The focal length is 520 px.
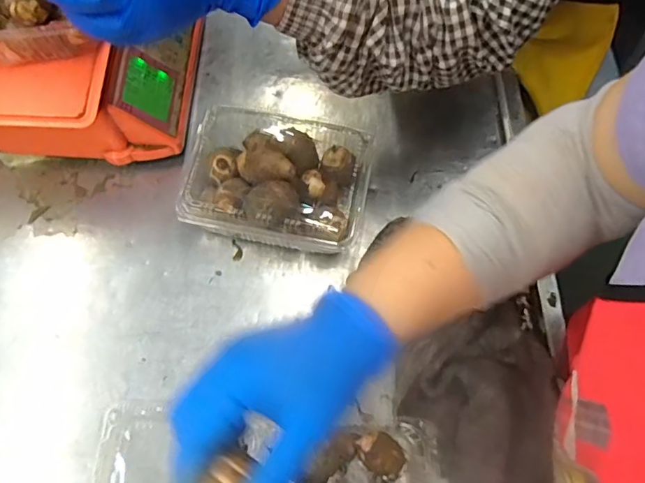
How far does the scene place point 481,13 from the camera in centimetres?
39.2

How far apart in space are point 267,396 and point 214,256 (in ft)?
0.859

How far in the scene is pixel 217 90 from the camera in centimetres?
59.2

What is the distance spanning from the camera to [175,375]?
487mm

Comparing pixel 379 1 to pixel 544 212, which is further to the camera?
pixel 379 1

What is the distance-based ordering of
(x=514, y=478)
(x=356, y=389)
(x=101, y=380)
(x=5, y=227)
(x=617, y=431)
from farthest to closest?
(x=5, y=227), (x=101, y=380), (x=514, y=478), (x=356, y=389), (x=617, y=431)

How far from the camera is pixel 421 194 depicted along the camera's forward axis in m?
0.560

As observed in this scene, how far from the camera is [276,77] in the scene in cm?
60.2

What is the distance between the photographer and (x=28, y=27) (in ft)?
1.341

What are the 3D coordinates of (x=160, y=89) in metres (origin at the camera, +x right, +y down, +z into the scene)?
(-0.168, -0.157, 0.538)

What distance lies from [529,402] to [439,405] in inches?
3.05

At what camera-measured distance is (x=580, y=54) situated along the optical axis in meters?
0.609

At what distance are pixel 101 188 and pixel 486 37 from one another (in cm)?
40.1

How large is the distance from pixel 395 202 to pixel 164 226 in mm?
244

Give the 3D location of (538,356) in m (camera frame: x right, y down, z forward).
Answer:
(0.197, 0.105, 0.475)

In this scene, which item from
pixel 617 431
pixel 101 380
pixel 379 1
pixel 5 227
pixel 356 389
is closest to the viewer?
pixel 617 431

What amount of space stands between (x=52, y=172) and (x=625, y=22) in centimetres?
68.6

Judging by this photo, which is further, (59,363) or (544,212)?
(59,363)

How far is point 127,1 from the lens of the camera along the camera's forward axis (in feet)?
1.120

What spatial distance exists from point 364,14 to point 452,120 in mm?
250

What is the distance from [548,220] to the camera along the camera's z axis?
12.93 inches

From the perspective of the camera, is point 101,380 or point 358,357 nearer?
point 358,357

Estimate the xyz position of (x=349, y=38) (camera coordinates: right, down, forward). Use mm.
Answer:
(20, -155, 395)
